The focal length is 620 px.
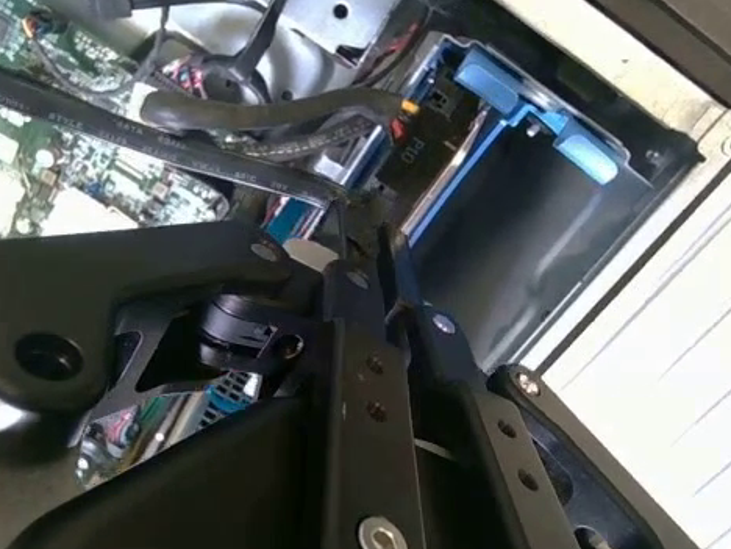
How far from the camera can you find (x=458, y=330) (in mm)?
124

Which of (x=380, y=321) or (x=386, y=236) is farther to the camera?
(x=386, y=236)

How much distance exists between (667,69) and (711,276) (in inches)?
9.28

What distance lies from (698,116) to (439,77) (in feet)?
0.202

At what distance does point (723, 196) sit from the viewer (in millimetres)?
321

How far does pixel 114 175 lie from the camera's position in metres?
0.306

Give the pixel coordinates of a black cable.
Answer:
(264, 114)

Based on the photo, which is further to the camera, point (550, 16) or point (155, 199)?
point (155, 199)

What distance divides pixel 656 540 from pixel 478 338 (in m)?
0.121

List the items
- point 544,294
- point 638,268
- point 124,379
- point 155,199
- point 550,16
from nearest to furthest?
point 124,379 < point 550,16 < point 638,268 < point 544,294 < point 155,199

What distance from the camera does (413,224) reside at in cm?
17.7

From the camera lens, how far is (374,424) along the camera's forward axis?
81mm

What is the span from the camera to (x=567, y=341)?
16.9 cm

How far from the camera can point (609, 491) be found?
0.325 feet

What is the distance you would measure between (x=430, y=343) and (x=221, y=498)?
0.056m

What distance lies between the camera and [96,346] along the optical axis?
72 millimetres

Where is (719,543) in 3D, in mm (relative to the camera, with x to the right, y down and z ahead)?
(233, 177, 413)

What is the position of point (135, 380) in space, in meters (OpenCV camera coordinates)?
(-0.036, 0.017, 0.095)
